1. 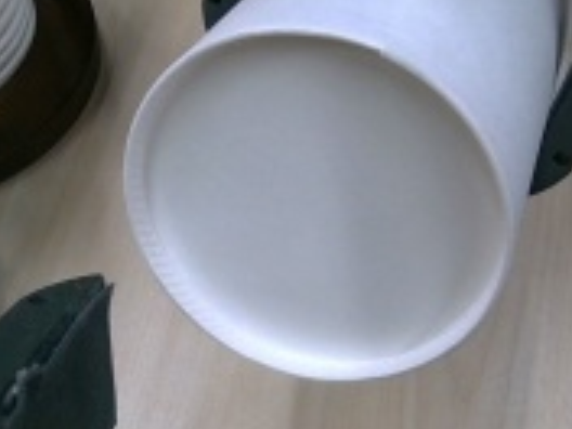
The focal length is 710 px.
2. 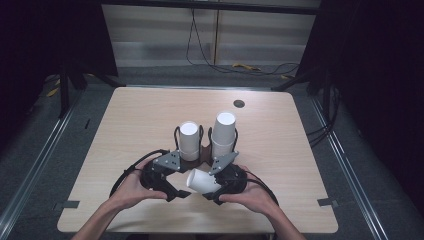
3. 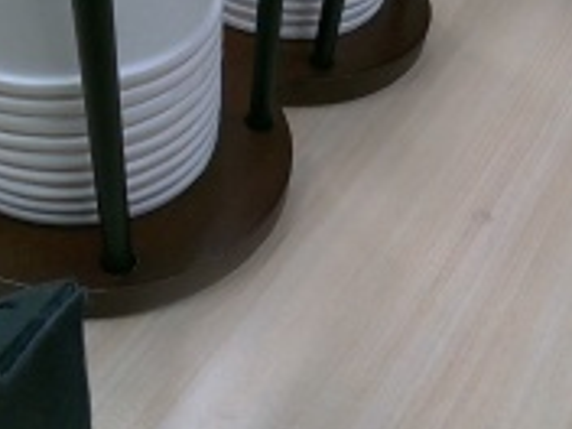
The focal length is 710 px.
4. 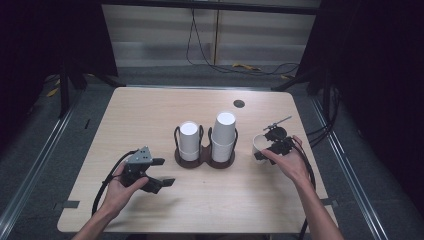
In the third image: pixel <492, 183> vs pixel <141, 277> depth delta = 0.05 meters
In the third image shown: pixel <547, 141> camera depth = 0.24 meters
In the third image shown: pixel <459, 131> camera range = 0.24 meters
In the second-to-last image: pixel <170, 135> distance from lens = 0.17 meters
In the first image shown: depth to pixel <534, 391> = 0.19 meters
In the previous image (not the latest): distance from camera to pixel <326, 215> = 0.20 meters
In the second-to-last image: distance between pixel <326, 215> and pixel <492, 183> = 0.06 meters
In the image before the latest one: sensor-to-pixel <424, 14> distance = 0.26 meters
